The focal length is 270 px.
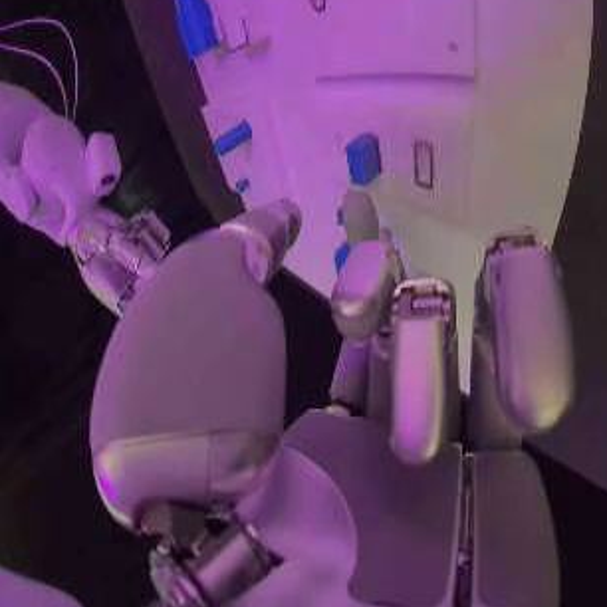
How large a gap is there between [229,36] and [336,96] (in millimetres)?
110

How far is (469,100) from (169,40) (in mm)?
400

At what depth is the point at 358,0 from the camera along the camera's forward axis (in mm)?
102

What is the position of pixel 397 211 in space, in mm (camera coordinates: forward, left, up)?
(177, -66, 51)

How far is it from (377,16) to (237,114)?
7.77 inches

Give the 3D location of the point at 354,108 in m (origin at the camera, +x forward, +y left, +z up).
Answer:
(0.150, -0.031, 0.099)

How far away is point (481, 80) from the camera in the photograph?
0.293 feet

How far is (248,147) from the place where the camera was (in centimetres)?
27.6

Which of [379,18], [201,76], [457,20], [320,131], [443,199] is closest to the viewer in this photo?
[457,20]

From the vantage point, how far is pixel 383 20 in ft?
0.33

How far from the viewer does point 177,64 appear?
0.30 metres

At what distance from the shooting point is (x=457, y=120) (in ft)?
0.36

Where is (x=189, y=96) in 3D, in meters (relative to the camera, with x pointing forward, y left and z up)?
(0.330, 0.173, 0.238)

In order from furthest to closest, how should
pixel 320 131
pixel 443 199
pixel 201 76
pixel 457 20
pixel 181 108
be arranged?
pixel 181 108 > pixel 201 76 > pixel 320 131 > pixel 443 199 > pixel 457 20

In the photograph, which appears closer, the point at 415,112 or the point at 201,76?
the point at 415,112

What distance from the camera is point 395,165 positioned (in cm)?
15.3

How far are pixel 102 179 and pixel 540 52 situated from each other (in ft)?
1.15

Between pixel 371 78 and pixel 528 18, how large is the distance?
0.291 feet

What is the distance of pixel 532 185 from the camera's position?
99 millimetres

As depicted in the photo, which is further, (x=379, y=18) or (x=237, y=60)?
(x=237, y=60)

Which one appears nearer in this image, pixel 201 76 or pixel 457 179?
pixel 457 179

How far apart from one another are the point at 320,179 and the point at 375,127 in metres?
0.08

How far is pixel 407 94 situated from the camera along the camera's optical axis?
4.69 inches
